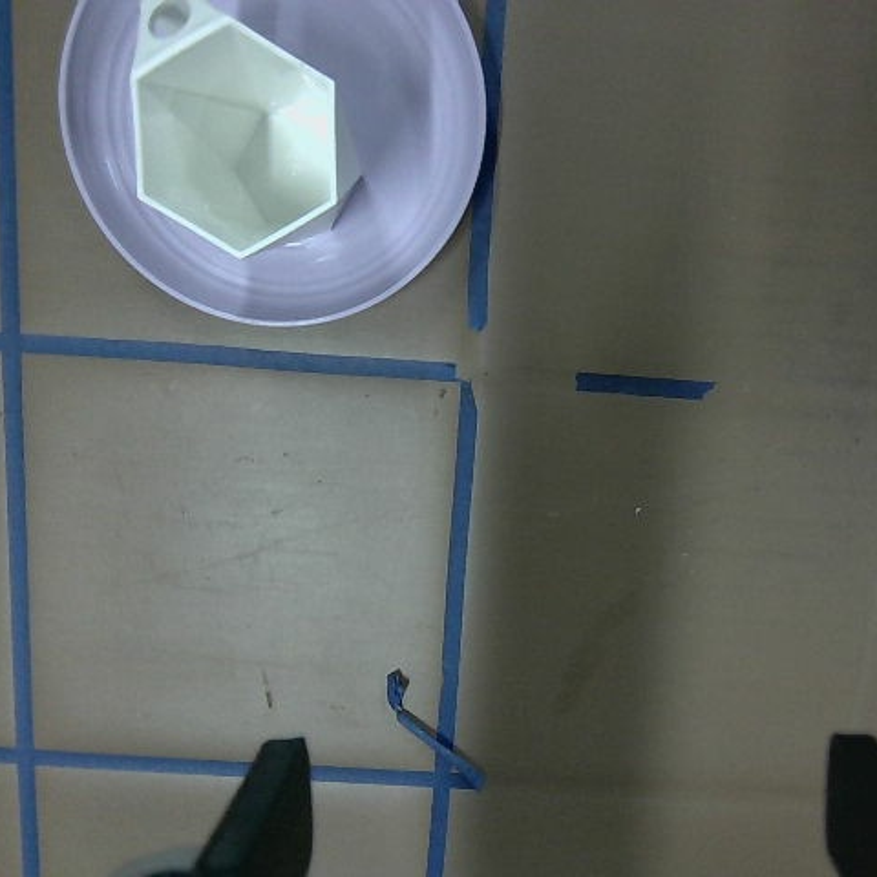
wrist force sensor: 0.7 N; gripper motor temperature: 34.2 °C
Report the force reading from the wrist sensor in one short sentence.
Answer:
The wrist force sensor reads 0.7 N.
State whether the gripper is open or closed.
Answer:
The gripper is open.
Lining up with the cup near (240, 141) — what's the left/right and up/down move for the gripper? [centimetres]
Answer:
14.4 centimetres to the left and 17.7 centimetres up.
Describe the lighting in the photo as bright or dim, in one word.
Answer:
Dim
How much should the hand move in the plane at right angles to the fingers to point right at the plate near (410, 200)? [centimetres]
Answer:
Approximately 6.1 centimetres to the left and 14.9 centimetres up.
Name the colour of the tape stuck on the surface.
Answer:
The tape is blue.
